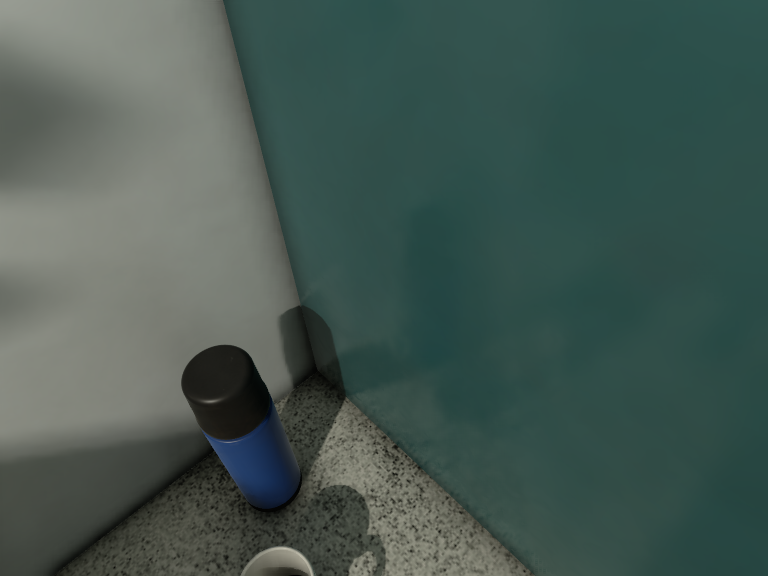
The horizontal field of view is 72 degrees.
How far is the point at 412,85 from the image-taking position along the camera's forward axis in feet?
1.02

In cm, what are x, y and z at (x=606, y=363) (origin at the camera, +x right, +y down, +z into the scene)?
(13.5, 4.6, 31.9)

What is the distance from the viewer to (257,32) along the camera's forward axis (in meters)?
0.41

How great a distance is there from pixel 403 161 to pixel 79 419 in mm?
433

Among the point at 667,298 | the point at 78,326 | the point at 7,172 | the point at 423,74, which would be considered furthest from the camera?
the point at 78,326

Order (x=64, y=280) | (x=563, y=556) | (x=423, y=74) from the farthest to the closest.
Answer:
(x=563, y=556)
(x=64, y=280)
(x=423, y=74)

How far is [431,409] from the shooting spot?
1.835ft

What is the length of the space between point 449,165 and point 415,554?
492 mm

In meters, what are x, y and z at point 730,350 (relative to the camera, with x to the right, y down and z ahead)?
(0.165, 0.030, 0.250)

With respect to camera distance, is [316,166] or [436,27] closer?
[436,27]

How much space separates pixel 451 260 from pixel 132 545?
21.98 inches

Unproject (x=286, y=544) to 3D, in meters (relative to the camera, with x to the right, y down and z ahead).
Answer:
(-0.118, 0.311, 0.638)

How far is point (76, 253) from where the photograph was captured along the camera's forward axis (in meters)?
0.45

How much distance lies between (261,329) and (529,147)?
18.68 inches

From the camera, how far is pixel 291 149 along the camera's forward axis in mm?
472

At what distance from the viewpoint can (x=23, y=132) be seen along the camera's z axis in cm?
37.2

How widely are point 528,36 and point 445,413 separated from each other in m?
0.39

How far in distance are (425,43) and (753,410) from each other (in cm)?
25.3

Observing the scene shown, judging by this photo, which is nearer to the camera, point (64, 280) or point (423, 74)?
point (423, 74)

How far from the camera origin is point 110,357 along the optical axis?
1.727 ft

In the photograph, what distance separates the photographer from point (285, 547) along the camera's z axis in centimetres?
54.5

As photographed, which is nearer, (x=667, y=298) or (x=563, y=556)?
(x=667, y=298)

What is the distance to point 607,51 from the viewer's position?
0.22m
